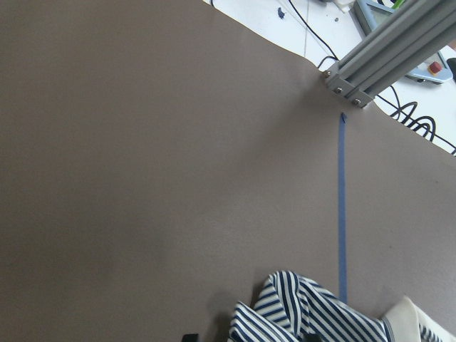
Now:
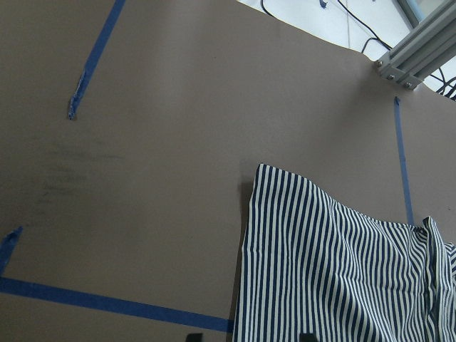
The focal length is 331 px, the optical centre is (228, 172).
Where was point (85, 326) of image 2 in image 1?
out of view
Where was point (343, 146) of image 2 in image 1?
[271, 160]
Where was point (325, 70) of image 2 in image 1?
[262, 71]
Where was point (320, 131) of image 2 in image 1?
[244, 139]
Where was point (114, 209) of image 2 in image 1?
out of view
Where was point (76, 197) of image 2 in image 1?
out of view
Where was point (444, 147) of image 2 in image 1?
[391, 175]
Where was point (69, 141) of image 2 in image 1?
out of view
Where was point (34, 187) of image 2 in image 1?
out of view
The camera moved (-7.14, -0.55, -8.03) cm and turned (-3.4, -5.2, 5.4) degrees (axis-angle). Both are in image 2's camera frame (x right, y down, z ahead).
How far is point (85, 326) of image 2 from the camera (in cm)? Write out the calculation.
Match in image 1: out of view, so can't triangulate
Depth by eye ~ 24.1 cm
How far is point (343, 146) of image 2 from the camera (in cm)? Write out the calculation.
Match in image 1: (271, 160)
Lens distortion: small
With the camera's turn undone = (271, 160) rotated by (3.4, 5.2, -5.4) degrees = (300, 134)
Disparity in x = 300 - 343 = -43 px
Pixels from centre = 300 - 228 = 72 px
Depth = (focal length * move right - pixels from centre * move ahead) / disparity = (331 * (-7.14) - 72 * (-8.03)) / (-43) = (-2363.34 - (-578.16)) / (-43) = -1785.18 / (-43) = 41.5 cm
